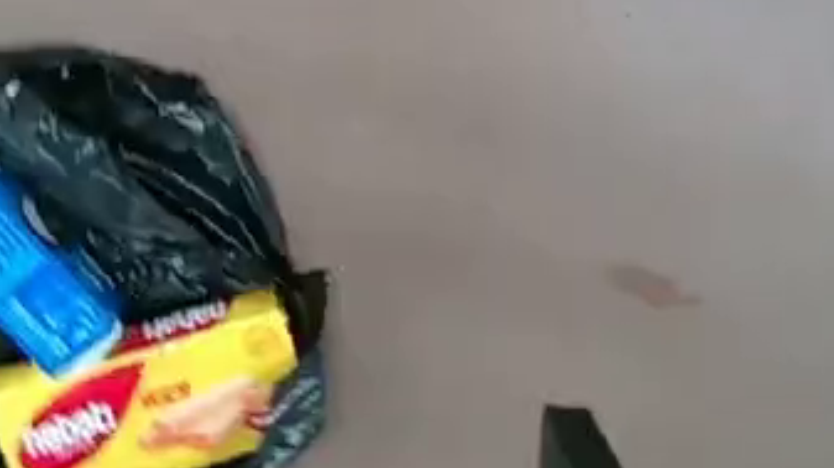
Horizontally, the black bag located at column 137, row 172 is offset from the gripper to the left.
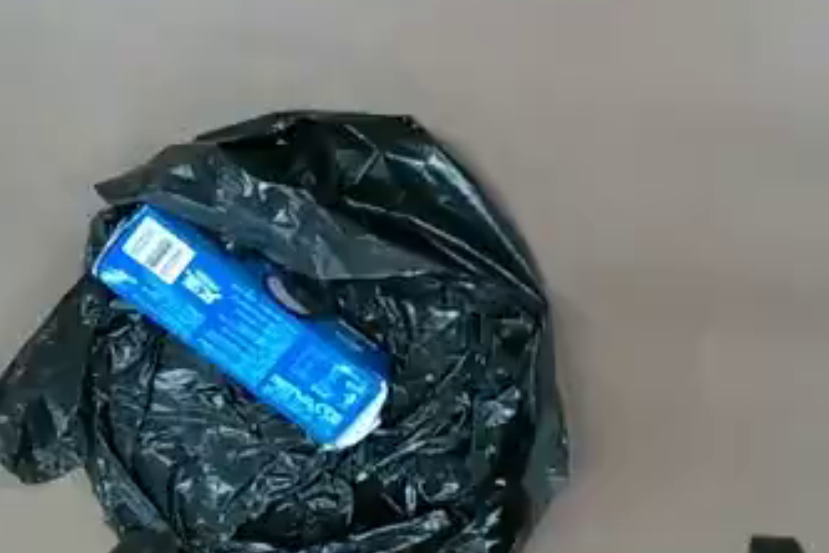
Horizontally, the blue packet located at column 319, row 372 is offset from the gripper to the left.
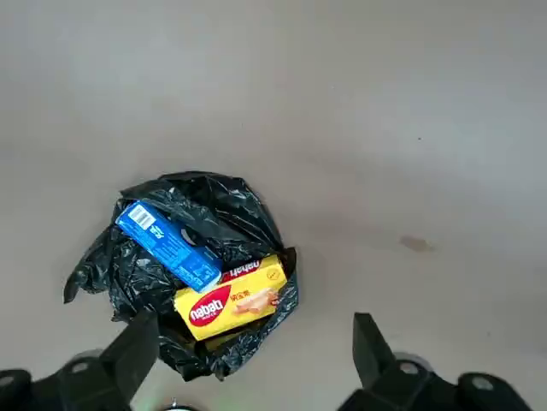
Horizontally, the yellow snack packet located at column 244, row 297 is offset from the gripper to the left.
